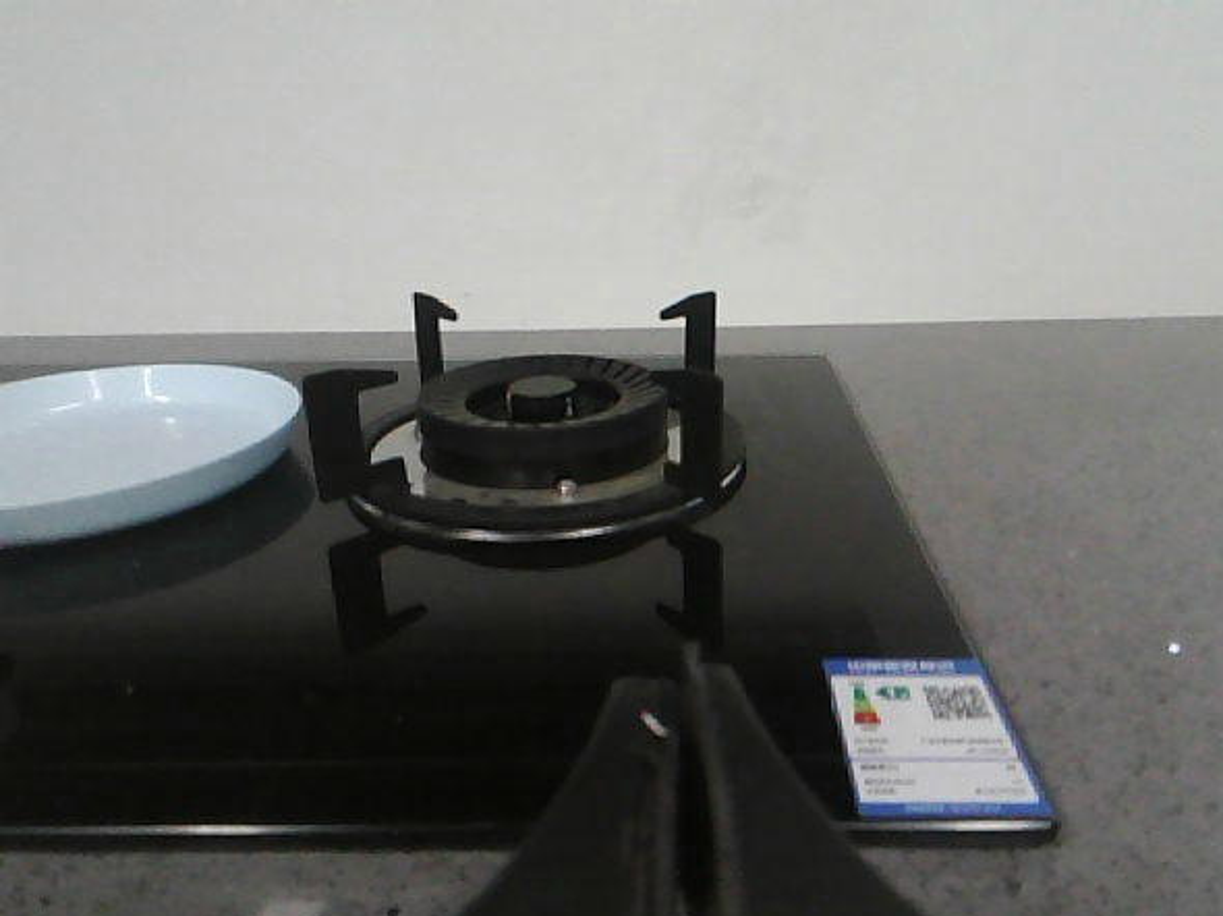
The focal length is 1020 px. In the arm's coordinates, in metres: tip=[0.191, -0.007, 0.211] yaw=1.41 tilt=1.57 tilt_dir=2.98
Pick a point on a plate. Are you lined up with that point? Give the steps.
Plate: at (117, 446)
Where the gripper would land if lowered straight down: below the image
Error right in the image ≈ -0.259 m
Error up in the image ≈ 0.349 m
Image right, in the arm's axes = (cos(yaw), sin(yaw)) = (cos(1.41), sin(1.41)) = (0.160, 0.987)
Image up, in the arm's axes = (-sin(yaw), cos(yaw)) = (-0.987, 0.160)
Move = error right × image right + error up × image up = -0.259 × (0.160, 0.987) + 0.349 × (-0.987, 0.160) = (-0.386, -0.200) m
New position = tip + move = (0.191, -0.007) + (-0.386, -0.200) = (-0.195, -0.207) m
Length of the move = √((-0.386)² + (-0.200)²) = 0.435 m
Lined up (within 0.02 m)? 0.435 ≥ 0.02, so no
